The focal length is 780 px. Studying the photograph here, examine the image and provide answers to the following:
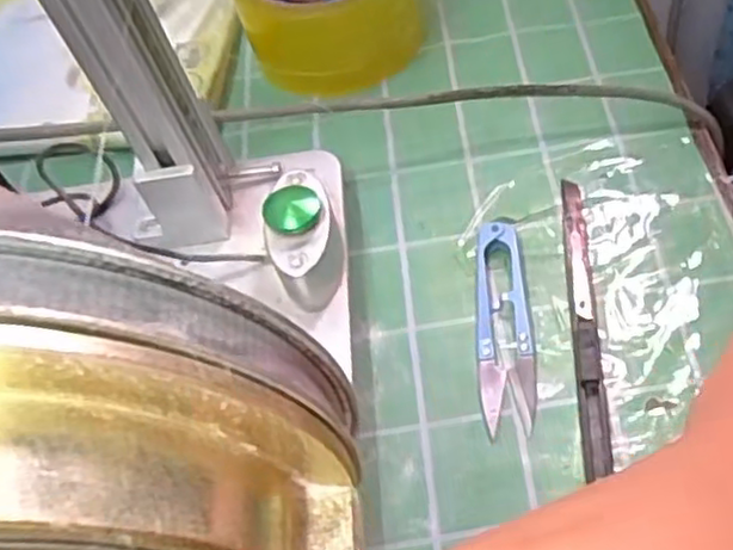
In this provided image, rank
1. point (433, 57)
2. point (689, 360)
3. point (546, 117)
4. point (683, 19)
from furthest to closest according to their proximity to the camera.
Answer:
1. point (683, 19)
2. point (433, 57)
3. point (546, 117)
4. point (689, 360)

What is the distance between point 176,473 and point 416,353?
0.705 ft

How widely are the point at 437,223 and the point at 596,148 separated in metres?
0.091

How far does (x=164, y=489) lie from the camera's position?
0.406ft

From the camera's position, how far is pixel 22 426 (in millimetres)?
120

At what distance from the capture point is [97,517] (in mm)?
116

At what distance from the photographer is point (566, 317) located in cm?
32.8

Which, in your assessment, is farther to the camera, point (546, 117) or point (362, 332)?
point (546, 117)

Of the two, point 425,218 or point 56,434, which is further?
point 425,218

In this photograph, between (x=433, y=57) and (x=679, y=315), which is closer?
(x=679, y=315)

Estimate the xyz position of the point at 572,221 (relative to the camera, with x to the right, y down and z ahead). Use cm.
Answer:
(9.7, -2.6, 35.8)

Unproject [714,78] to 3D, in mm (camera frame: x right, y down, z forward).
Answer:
(317, -182, 685)

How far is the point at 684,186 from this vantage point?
1.182 ft

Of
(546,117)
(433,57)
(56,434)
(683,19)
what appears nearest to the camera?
(56,434)

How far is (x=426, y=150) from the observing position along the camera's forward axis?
0.414 meters

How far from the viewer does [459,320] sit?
341 millimetres

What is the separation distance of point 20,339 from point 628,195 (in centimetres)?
30.7

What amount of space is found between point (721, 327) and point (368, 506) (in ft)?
0.541

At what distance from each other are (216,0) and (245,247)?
204 millimetres

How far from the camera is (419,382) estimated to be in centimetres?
32.7

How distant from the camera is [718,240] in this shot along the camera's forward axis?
0.338 meters

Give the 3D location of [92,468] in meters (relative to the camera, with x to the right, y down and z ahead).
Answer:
(-0.039, 0.028, 0.120)

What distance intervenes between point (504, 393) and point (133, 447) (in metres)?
0.210
